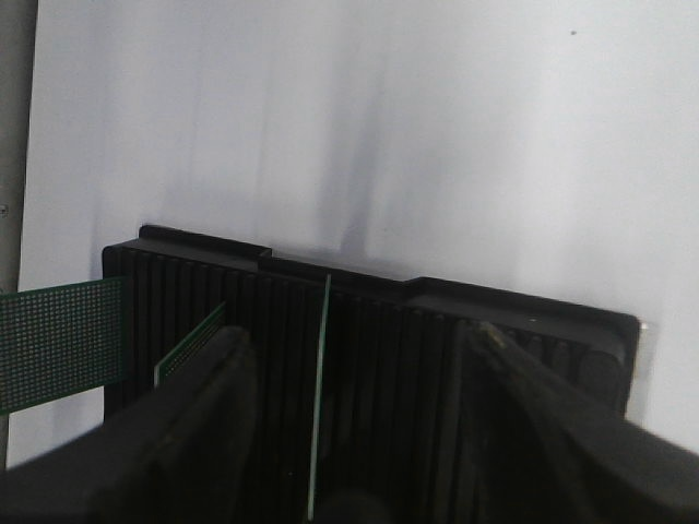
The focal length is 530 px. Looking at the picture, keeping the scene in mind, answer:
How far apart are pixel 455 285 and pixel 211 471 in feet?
0.575

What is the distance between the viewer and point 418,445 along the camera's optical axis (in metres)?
0.228

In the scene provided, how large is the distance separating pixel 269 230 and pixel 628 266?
6.89 inches

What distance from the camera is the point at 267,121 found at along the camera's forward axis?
293 mm

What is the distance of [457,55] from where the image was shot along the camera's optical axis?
0.250 meters

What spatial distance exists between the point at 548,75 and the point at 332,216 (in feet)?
0.395

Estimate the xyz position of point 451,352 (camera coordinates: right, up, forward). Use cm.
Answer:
(4.1, -4.6, 21.8)

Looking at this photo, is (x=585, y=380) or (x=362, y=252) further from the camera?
(x=362, y=252)

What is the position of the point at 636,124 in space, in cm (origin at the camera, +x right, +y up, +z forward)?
(11.6, 4.6, 21.9)

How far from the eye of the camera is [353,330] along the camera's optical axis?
23.6 cm

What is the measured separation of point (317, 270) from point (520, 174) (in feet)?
0.342

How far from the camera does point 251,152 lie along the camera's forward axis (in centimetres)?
29.8

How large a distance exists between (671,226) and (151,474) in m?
0.214

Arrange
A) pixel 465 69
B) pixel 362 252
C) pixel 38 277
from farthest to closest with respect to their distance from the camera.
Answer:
pixel 38 277 > pixel 362 252 > pixel 465 69

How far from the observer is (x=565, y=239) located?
0.231 meters

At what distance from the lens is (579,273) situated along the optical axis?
0.751 feet

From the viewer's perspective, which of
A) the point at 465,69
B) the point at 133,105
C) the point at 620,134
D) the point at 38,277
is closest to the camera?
the point at 620,134

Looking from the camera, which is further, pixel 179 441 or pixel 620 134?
pixel 620 134

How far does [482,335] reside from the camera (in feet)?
0.363

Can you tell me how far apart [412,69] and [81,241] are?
0.242m

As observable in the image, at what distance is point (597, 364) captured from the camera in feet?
0.636

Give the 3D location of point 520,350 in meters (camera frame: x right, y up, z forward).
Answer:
(0.033, -0.022, 0.104)

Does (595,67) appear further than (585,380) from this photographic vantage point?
Yes
